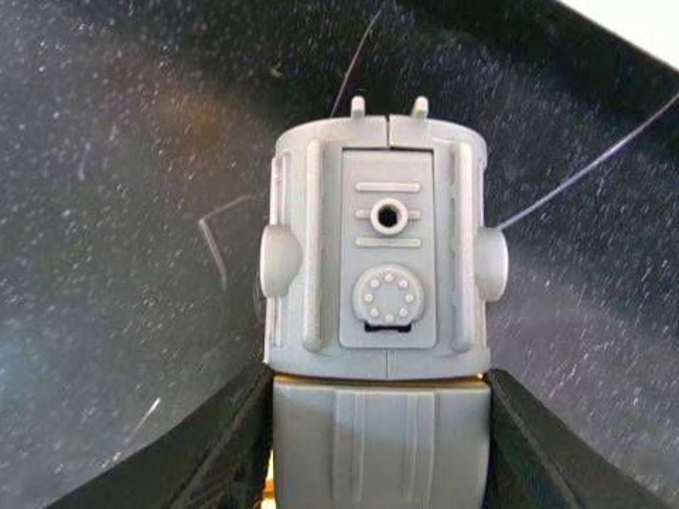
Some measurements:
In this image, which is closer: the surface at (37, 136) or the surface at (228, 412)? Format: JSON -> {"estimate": "surface at (228, 412)"}
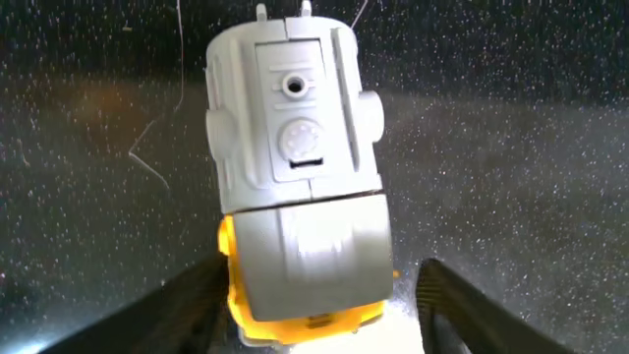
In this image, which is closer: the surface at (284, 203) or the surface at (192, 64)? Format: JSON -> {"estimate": "surface at (284, 203)"}
